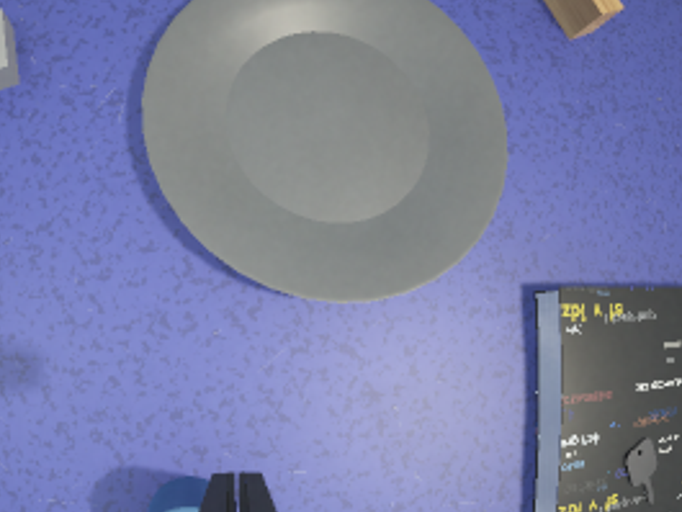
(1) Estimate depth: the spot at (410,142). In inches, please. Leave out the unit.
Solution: 13.3
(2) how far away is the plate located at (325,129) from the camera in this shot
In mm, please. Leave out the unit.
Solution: 324
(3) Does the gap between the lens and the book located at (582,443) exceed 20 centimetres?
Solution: yes
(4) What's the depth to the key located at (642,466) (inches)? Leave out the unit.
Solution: 12.7
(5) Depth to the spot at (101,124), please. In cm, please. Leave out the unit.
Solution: 29.5
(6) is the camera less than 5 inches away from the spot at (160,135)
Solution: no
